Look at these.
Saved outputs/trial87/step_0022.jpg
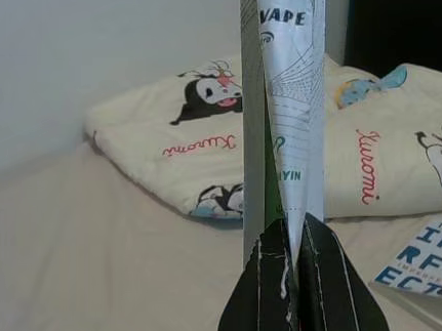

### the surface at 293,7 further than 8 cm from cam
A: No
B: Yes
B

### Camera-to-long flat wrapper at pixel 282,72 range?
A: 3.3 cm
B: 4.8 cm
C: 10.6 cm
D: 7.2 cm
C

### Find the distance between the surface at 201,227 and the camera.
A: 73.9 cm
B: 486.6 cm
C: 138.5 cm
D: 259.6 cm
A

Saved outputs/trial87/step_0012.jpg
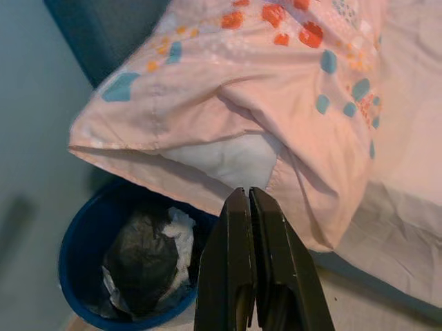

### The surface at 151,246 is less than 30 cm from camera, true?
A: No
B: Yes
A

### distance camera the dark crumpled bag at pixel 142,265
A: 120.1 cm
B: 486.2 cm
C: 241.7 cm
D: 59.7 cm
D

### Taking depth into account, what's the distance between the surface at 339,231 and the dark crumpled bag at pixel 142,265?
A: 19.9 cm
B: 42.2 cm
B

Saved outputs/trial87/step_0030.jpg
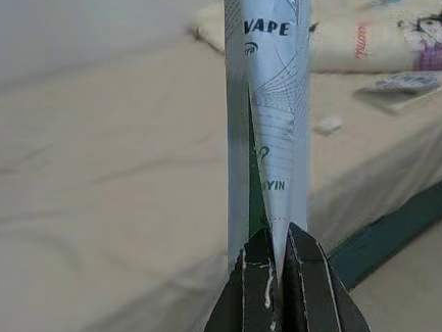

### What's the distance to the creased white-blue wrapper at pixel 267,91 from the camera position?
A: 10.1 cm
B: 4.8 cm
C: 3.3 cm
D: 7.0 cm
A

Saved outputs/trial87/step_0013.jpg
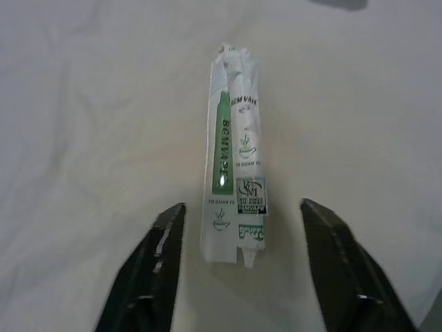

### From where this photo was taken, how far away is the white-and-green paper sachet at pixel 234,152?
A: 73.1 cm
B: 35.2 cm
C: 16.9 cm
C

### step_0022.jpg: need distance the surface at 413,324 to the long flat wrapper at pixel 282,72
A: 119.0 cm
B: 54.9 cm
B

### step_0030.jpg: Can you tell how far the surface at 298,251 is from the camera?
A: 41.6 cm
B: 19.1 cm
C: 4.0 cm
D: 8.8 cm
D

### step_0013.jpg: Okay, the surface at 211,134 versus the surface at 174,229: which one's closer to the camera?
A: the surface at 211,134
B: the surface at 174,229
B

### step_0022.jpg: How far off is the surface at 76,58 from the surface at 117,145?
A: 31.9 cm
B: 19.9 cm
B

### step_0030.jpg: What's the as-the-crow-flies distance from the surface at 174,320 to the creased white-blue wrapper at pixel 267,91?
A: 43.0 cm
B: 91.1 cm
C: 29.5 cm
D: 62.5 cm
D

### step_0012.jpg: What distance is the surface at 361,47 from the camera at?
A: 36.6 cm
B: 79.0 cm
A

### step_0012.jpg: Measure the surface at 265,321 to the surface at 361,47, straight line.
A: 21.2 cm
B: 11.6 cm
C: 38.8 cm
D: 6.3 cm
C

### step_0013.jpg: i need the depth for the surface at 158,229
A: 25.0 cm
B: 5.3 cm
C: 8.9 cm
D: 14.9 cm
C

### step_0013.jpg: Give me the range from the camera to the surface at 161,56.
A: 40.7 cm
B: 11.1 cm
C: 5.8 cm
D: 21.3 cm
D

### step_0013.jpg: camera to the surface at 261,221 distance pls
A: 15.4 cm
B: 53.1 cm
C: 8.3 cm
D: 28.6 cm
A

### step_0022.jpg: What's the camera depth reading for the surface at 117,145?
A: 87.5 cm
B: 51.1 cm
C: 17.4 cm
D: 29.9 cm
A

